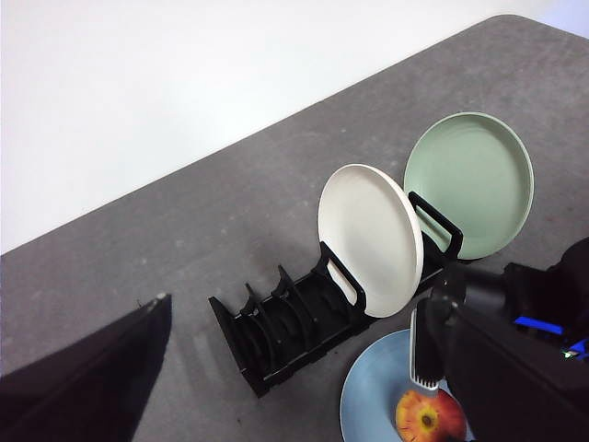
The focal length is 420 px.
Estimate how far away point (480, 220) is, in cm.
56.3
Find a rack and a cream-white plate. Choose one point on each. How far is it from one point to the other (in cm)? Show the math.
Rack: pixel (276, 341), depth ≈ 54.9 cm
Cream-white plate: pixel (368, 238), depth ≈ 55.9 cm
Difference in the image plane ≈ 18.1 cm
Depth difference = 55.9 - 54.9 = 1.0 cm
Total distance = √(difference in the image plane² + depth difference²) = √(18.1² + 1.0²) = 18.1 cm
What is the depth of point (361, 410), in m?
0.494
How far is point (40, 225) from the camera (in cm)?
80.0
